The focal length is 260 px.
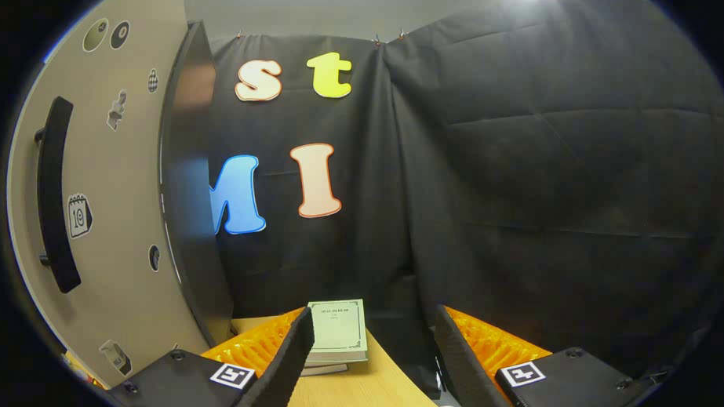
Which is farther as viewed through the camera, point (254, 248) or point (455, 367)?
point (254, 248)

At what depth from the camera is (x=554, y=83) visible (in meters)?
0.458

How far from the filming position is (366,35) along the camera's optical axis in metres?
0.982

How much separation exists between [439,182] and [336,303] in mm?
512

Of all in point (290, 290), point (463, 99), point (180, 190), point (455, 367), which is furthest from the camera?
point (290, 290)

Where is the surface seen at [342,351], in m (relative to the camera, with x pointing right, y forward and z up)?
(-0.044, 0.431, -0.345)

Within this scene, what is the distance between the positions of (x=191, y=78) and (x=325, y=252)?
29.90 inches

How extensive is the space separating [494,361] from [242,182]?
0.886 m

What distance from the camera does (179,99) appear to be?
33.6cm

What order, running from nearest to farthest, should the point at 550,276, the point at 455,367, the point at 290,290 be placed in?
the point at 455,367
the point at 550,276
the point at 290,290

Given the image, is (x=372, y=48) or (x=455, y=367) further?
(x=372, y=48)

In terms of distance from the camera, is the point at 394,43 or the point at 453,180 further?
the point at 394,43

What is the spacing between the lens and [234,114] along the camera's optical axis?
2.608 ft

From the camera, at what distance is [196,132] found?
0.486m

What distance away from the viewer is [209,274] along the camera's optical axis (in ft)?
1.637

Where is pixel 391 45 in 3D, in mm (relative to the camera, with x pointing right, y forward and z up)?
(126, 927, 823)

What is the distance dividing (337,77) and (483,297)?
1077 mm

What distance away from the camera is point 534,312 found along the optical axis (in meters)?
0.515

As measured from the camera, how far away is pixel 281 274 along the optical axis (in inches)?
33.19

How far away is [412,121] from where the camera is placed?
0.840 meters

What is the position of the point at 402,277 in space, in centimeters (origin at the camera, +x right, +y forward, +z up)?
(15.2, 89.6, -31.5)

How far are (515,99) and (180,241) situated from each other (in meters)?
0.875

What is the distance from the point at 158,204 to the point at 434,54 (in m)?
0.970
